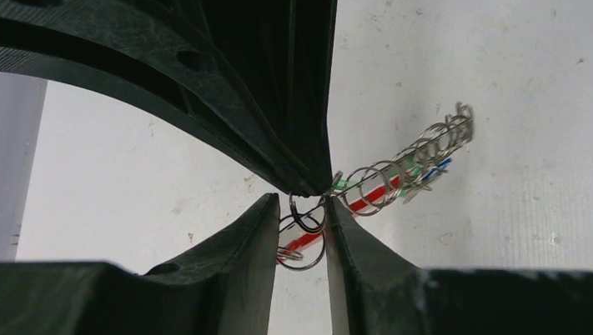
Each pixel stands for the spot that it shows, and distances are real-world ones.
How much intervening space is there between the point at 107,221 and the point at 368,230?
1.081 feet

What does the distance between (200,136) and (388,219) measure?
0.257 metres

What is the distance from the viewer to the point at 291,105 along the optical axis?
0.119 m

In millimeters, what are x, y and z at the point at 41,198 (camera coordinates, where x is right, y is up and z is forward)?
(-353, -43, 513)

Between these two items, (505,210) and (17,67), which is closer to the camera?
(17,67)

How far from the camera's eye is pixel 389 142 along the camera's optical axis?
0.351 meters

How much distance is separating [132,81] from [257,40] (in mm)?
37

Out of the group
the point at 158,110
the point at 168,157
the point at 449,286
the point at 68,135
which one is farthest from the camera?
the point at 68,135

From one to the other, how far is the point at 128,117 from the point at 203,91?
0.430 metres

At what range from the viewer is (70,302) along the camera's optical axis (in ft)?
0.109

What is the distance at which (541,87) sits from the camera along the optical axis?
12.12 inches

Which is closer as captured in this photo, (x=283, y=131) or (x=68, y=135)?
(x=283, y=131)

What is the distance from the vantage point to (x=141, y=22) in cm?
6.9

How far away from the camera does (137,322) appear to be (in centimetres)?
4.4

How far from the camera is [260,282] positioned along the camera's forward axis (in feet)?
0.361

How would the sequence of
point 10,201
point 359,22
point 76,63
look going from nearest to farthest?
point 76,63 → point 359,22 → point 10,201

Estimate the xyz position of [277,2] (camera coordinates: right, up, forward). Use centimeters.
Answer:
(-0.6, 5.0, 10.8)

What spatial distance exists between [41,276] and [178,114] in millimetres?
82

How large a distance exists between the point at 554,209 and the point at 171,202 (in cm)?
39.2

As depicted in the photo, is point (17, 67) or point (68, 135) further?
point (68, 135)

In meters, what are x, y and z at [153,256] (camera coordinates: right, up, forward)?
(-0.168, -0.104, 0.433)

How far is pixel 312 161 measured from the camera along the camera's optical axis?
129 millimetres

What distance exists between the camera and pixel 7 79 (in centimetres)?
54.5
